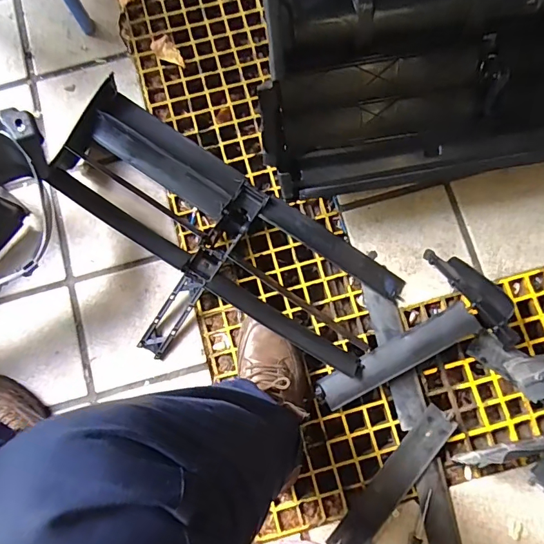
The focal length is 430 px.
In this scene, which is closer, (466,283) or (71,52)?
(466,283)

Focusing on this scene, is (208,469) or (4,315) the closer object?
(208,469)

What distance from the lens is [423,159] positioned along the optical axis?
0.74m

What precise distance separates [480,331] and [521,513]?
29.8 centimetres

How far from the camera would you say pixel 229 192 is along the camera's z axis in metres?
0.74

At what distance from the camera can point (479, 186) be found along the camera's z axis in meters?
0.80

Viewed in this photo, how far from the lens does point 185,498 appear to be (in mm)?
241

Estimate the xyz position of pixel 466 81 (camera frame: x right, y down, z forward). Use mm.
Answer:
(344, -337, 756)

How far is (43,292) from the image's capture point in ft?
2.56

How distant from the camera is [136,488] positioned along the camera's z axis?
0.739 ft

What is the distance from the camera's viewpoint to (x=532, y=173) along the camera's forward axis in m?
0.80

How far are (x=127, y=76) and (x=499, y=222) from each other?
2.506ft

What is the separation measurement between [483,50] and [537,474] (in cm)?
70.9

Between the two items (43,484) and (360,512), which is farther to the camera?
(360,512)

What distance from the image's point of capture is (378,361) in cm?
72.1

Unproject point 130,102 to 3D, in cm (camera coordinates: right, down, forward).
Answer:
(-26.3, -31.4, 79.1)

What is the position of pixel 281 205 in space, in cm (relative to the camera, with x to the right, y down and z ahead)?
(1.8, -12.0, 77.2)

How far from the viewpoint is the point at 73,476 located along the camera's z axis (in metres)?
0.22

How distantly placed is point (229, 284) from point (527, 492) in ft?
1.98

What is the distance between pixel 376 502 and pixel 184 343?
0.41 metres

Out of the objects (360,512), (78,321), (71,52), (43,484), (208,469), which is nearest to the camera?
(43,484)

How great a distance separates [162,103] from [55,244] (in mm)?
341

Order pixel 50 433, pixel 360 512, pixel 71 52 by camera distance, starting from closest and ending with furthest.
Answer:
1. pixel 50 433
2. pixel 360 512
3. pixel 71 52
